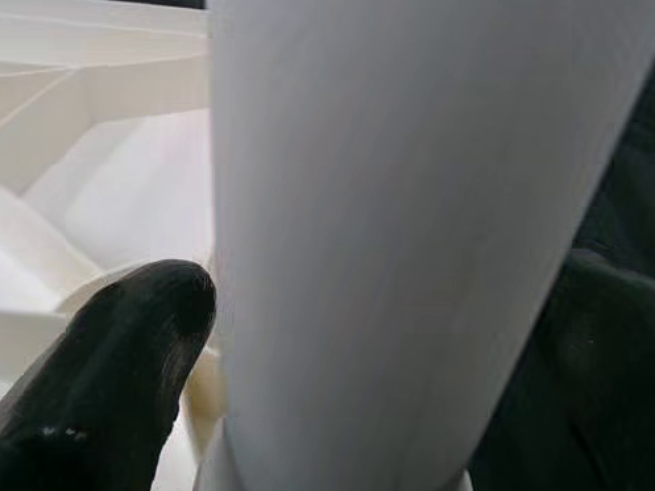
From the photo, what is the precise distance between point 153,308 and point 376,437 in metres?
0.036

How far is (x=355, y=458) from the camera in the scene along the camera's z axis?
0.063 meters

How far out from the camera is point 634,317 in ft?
0.235

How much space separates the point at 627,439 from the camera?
69 millimetres

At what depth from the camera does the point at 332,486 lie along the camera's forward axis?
0.218 ft

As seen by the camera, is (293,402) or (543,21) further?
(293,402)

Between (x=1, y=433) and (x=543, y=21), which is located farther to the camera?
(x=1, y=433)

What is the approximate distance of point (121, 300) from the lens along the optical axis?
0.075 metres

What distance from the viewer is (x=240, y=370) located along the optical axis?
6.7 cm

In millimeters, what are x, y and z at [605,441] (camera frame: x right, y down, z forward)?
(37, 26, 72)

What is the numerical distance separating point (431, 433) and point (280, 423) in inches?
0.70

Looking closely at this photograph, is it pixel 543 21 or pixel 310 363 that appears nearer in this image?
pixel 543 21

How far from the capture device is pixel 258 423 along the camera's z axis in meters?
0.068

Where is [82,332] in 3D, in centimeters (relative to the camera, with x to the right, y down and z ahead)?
(-3.2, 1.1, 6.9)

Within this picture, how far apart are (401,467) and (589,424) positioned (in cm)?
2.9

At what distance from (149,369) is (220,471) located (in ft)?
0.079

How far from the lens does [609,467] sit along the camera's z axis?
7.1cm

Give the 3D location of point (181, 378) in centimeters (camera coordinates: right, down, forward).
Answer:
(-2.2, 2.0, 8.0)

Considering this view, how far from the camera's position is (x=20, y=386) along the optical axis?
0.063 meters

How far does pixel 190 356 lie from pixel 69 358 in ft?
0.069
